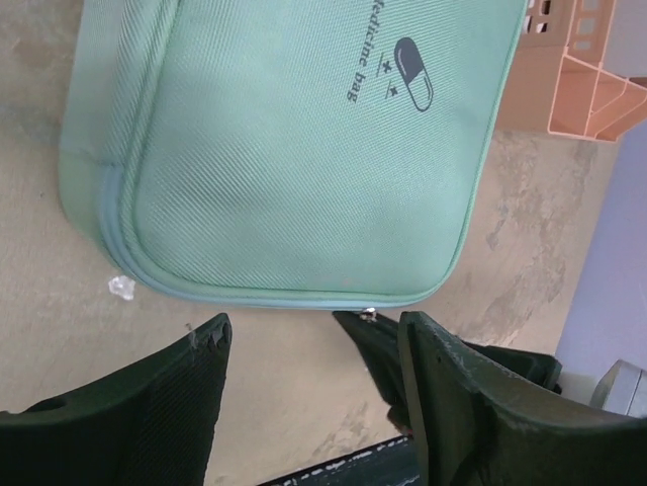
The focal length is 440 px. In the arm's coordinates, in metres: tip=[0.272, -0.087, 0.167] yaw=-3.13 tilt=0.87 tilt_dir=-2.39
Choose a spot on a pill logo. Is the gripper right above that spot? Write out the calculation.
Pill logo: at (406, 55)
Going straight down, the gripper lands at: (236, 273)
Offset right in the image ≈ 0.094 m
Offset up in the image ≈ 0.097 m
Image right, in the arm's axes = (cos(yaw), sin(yaw)) = (cos(-3.13), sin(-3.13)) = (-1.000, -0.012)
Image up, in the arm's axes = (-sin(yaw), cos(yaw)) = (0.012, -1.000)
Move = offset right × image right + offset up × image up = 0.094 × (-1.000, -0.012) + 0.097 × (0.012, -1.000) = (-0.093, -0.098) m
New position = tip + move = (0.272, -0.087) + (-0.093, -0.098) = (0.179, -0.185) m
Distance to move = √((-0.093)² + (-0.098)²) = 0.135 m
Lined up (within 0.02 m)? 0.135 ≥ 0.02, so no
